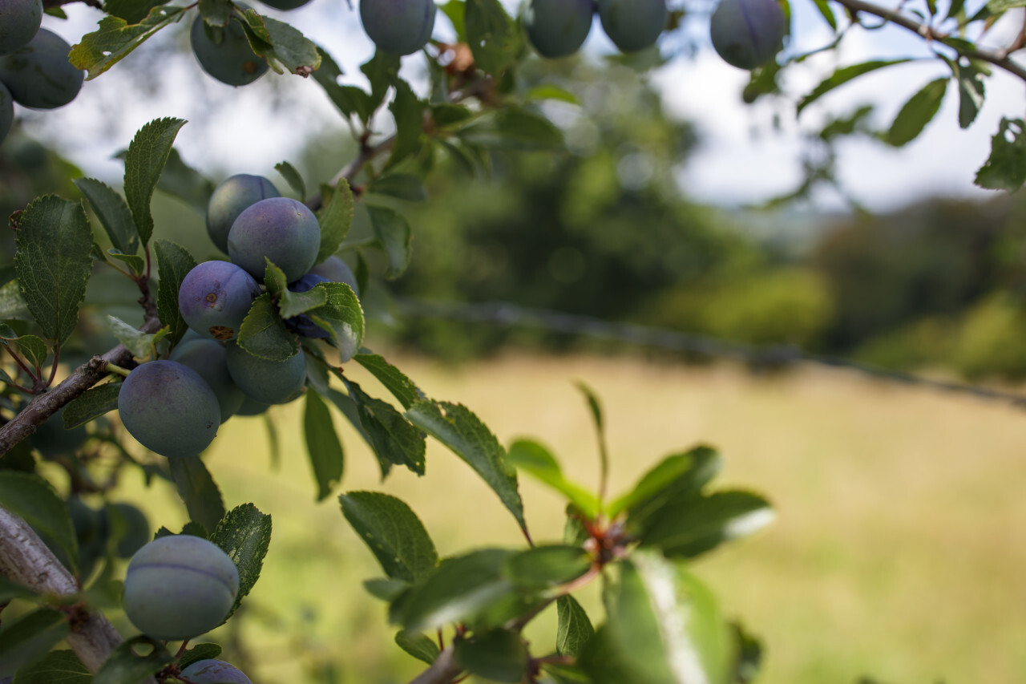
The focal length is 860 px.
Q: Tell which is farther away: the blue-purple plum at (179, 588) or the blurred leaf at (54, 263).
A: the blurred leaf
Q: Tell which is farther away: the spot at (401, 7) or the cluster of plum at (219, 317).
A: the spot at (401, 7)
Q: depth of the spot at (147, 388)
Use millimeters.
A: ~201 mm
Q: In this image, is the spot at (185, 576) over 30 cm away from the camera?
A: no
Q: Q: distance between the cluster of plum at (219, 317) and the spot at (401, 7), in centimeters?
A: ~11.8 cm
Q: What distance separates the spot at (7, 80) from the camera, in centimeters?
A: ~24.8 cm
